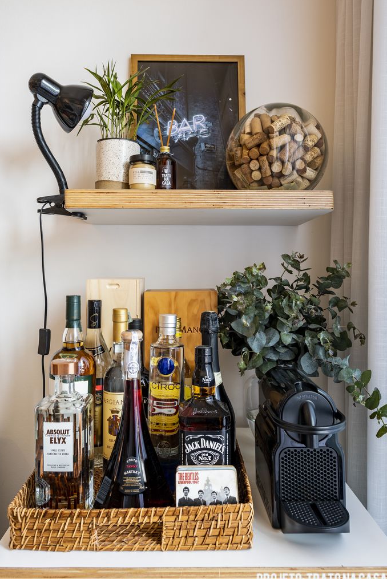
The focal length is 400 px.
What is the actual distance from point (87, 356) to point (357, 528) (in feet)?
2.07

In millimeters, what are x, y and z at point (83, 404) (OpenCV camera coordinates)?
(-202, 211, 738)

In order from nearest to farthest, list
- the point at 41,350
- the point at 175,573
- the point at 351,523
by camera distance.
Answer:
the point at 175,573 → the point at 351,523 → the point at 41,350

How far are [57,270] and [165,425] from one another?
0.60m

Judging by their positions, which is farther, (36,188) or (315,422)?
(36,188)

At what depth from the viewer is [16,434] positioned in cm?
120

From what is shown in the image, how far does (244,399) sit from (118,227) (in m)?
0.62

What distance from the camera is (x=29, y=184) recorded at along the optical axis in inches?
46.1

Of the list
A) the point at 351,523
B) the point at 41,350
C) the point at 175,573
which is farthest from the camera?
the point at 41,350

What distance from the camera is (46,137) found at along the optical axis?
1.17 m

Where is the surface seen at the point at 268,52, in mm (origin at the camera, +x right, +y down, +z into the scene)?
(222, -700, 1179)

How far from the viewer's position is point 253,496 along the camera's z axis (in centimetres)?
83

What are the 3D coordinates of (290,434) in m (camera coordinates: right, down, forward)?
(0.17, 0.26, 0.71)

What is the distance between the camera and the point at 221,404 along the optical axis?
2.54 ft

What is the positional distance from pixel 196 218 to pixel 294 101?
1.58 feet

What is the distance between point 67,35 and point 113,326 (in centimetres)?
89

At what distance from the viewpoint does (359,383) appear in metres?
0.85

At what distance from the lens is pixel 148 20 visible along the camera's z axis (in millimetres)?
1165

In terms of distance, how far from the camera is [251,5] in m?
1.18

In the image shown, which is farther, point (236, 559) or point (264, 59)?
point (264, 59)

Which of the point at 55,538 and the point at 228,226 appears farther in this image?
the point at 228,226

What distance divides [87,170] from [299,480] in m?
0.96

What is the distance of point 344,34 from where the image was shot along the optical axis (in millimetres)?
1105
